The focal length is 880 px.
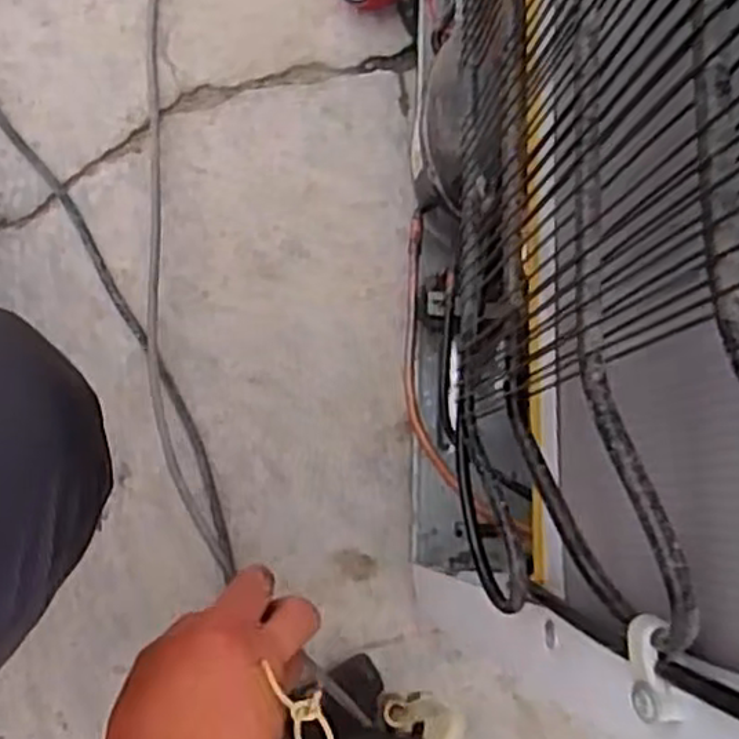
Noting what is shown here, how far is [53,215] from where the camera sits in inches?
26.12

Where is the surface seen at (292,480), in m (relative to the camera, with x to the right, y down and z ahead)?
(-0.060, 0.082, 0.657)

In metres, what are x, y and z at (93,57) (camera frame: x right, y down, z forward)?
(-0.229, -0.259, 0.693)

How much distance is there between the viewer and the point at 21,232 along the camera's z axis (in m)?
0.661

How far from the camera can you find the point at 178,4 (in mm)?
716

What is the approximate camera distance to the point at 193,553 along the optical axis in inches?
25.06

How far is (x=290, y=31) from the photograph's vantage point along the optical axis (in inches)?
28.37

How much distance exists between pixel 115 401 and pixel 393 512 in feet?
0.731

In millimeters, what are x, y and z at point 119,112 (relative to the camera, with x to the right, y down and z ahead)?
(-204, -210, 687)

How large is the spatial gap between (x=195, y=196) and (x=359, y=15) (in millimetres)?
209

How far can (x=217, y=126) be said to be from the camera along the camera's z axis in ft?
2.283

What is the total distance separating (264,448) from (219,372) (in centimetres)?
6.6

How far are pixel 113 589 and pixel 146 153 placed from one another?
339 mm

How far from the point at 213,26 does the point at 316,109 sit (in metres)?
0.115

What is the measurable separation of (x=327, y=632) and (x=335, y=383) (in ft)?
0.592

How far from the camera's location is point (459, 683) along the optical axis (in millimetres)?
651

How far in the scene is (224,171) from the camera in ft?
2.265

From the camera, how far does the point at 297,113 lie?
70.7cm
